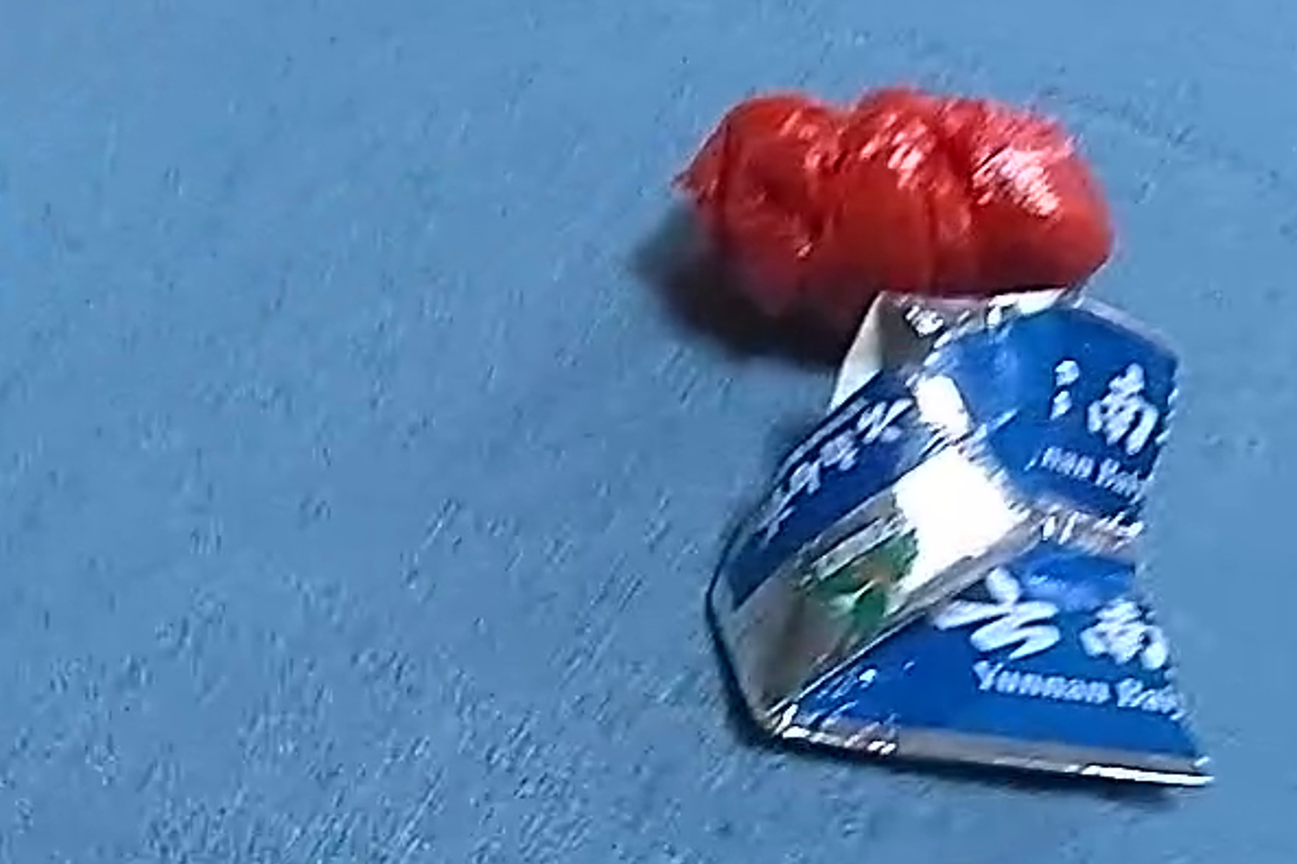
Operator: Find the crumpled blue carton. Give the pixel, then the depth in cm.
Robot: (970, 563), 20.8 cm
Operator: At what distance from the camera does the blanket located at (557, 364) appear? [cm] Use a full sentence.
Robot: The camera can't see the blanket from here.
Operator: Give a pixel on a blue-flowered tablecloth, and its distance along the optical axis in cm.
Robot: I can't see the blue-flowered tablecloth here.
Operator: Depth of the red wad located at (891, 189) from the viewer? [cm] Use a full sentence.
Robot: The red wad located at (891, 189) has a depth from the camera of 23.4 cm.
